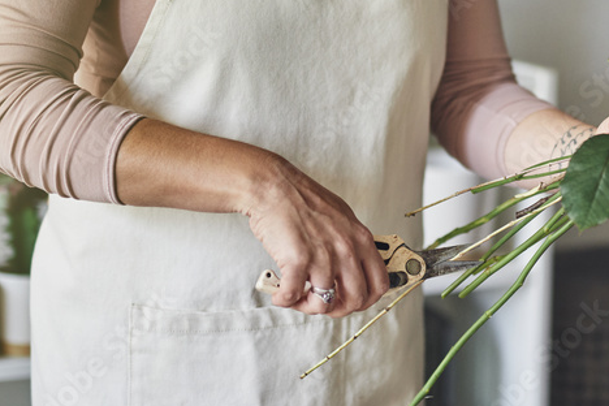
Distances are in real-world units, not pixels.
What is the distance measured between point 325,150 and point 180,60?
0.64 feet

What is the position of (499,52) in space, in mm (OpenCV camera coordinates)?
(253, -196, 1509)

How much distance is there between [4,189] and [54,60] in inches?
31.2

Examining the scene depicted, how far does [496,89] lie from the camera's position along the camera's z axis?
4.86ft

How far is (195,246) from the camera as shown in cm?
134

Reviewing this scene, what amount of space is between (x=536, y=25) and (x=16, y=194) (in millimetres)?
1148

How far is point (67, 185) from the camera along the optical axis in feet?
3.82

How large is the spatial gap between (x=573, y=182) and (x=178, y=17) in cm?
48

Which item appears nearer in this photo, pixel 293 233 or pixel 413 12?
pixel 293 233

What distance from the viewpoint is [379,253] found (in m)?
1.15

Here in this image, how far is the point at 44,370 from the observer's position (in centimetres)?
144

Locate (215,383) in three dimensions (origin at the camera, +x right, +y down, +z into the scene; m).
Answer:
(-0.10, 0.20, 1.35)

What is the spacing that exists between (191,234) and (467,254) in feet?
1.08

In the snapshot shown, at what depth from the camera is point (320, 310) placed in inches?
43.8

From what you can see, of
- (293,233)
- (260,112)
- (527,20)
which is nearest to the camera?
(293,233)

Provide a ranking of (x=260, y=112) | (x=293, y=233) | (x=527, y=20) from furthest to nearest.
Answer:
(x=527, y=20)
(x=260, y=112)
(x=293, y=233)

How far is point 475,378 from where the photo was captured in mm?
2181

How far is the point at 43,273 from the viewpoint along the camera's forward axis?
4.74 ft

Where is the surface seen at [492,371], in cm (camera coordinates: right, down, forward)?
(34, 31, 212)

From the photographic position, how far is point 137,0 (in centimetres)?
127

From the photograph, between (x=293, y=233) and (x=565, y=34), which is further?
(x=565, y=34)

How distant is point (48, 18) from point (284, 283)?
354 millimetres

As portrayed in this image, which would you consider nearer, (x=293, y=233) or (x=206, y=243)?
(x=293, y=233)
